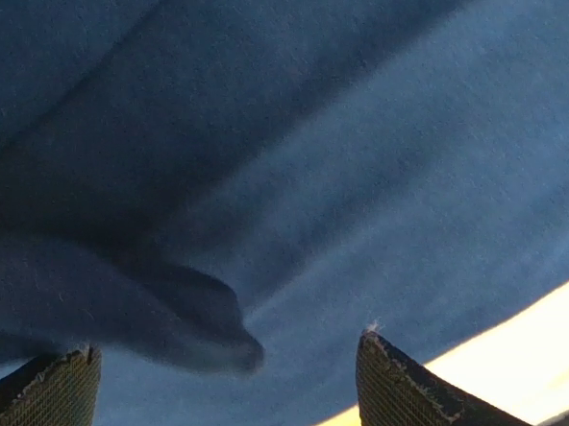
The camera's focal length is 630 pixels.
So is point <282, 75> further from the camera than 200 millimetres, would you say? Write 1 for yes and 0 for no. 0
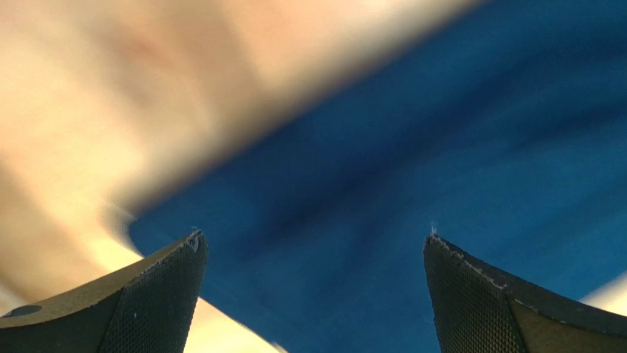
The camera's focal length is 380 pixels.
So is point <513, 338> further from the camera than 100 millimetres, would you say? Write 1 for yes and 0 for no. 0
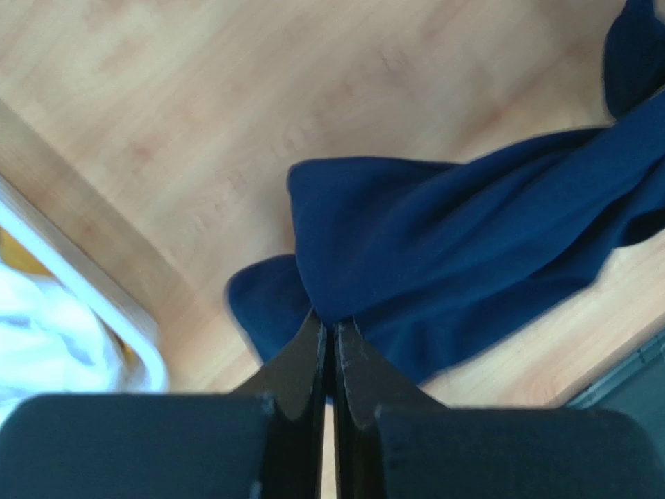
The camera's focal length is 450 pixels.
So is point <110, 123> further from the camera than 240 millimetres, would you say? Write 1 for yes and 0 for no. 1
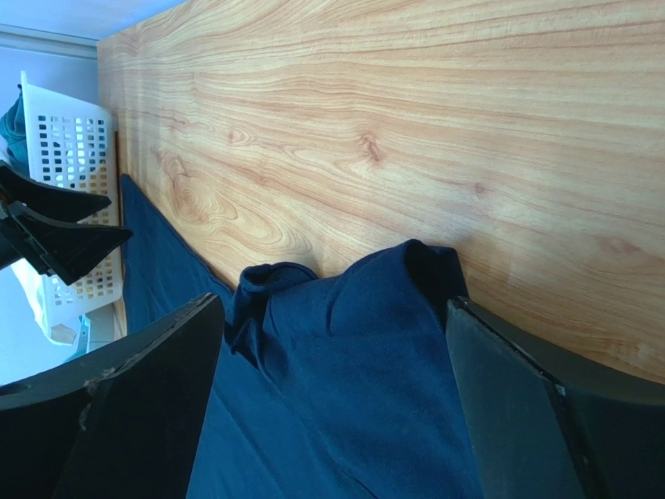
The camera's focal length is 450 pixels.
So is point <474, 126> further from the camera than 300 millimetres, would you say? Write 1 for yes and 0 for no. 0
